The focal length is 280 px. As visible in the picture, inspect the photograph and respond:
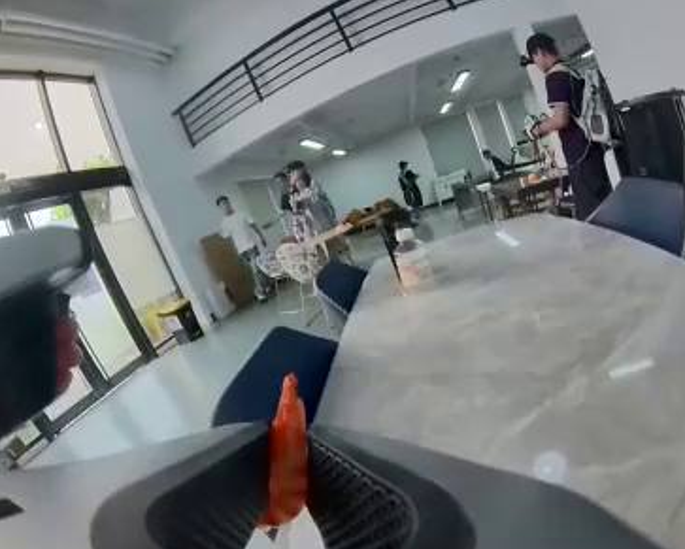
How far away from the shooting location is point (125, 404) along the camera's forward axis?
2250 mm

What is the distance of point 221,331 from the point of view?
11.980 ft

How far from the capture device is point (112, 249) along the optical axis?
3053mm

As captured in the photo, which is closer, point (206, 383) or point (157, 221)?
point (206, 383)

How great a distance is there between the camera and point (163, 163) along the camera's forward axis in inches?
152.60

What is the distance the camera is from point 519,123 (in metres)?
6.690

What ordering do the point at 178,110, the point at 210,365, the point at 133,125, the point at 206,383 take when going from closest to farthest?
the point at 206,383 < the point at 210,365 < the point at 133,125 < the point at 178,110

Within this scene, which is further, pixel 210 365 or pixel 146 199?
pixel 146 199

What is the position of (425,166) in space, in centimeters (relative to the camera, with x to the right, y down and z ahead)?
(205.5, -260.9, 675.3)

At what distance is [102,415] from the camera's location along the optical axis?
209.7 centimetres

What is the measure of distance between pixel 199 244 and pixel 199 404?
3.051 m

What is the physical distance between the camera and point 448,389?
0.355m

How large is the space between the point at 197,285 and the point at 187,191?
165.7 cm

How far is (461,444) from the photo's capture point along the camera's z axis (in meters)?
0.269

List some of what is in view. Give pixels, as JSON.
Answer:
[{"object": "orange-red shrimp", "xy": [289, 446]}]

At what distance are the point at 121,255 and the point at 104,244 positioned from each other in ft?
0.942

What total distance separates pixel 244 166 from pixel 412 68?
12.807 feet

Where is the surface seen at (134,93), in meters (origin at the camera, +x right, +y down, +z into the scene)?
(-3.251, -3.062, 3.465)
